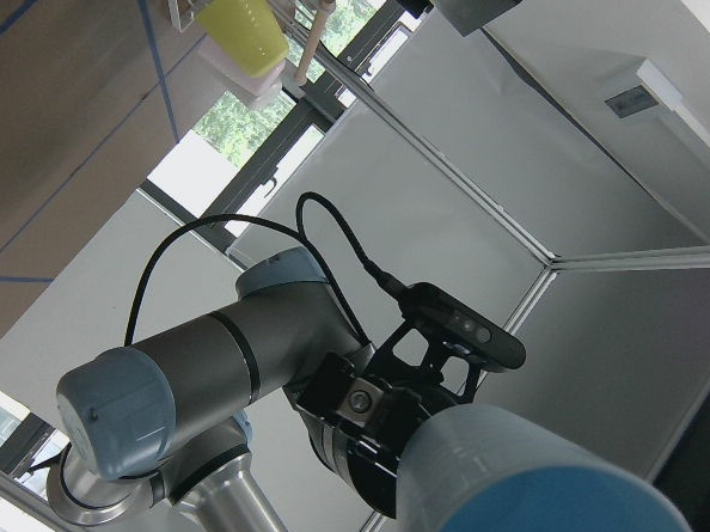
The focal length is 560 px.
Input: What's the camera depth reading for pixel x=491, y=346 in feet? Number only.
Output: 1.2
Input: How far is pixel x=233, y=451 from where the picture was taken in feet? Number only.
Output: 2.1
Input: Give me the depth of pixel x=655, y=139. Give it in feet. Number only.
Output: 8.9
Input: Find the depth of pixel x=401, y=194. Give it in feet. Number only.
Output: 9.0
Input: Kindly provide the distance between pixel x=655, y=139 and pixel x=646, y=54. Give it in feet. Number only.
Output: 1.7
